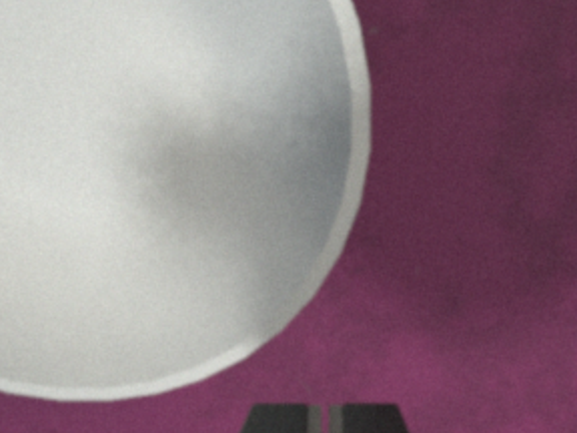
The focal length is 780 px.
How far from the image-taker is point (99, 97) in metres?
0.160

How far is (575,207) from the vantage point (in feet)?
0.539

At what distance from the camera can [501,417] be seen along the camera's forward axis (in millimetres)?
188

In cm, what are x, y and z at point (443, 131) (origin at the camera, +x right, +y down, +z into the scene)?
(3.2, -1.7, 16.0)

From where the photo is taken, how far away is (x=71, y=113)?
0.162 meters

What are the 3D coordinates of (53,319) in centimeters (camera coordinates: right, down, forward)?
(-4.9, 2.2, 16.5)

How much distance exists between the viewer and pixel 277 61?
146 millimetres

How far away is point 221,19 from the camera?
0.151 metres

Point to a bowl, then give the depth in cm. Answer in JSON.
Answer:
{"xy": [31, 87], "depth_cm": 16.0}

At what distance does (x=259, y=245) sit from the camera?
0.509 ft

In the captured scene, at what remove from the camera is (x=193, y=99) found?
0.519 feet
